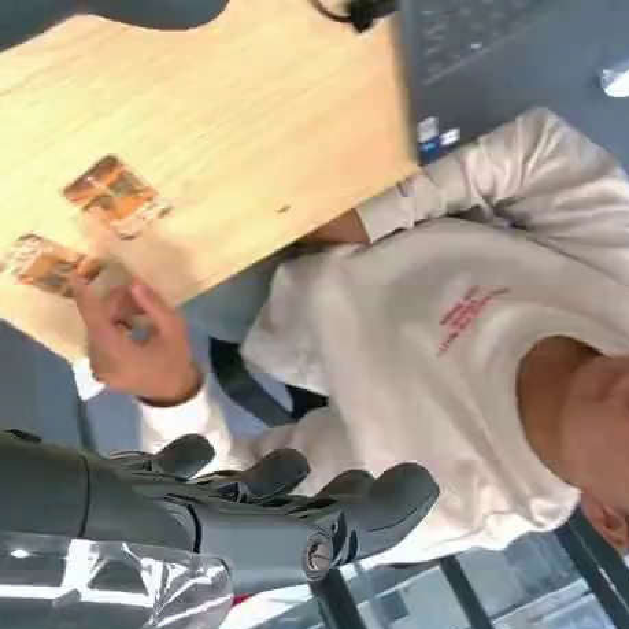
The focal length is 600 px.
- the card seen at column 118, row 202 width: 5.5 cm
